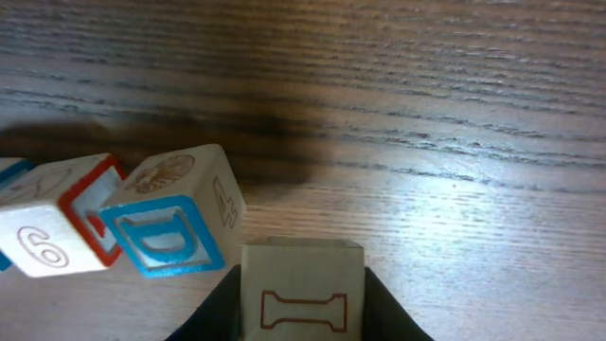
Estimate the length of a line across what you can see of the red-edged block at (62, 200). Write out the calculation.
Physical size ~ 3.8 cm
Endpoints: (62, 161), (62, 274)
Apparent size = 274 - 161 = 113 px
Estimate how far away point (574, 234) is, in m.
0.119
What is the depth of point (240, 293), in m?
0.077
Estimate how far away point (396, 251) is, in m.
0.128
